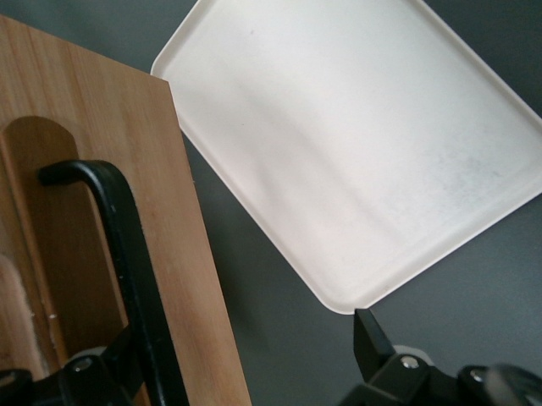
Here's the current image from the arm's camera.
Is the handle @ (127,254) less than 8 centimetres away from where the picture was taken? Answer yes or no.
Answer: No
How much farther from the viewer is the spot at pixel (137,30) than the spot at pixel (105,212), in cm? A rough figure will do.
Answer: 30 centimetres
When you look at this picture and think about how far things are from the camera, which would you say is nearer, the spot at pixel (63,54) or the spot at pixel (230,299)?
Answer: The spot at pixel (63,54)
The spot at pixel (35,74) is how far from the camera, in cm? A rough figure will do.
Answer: 14 centimetres
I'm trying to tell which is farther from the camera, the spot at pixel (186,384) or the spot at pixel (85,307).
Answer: The spot at pixel (186,384)
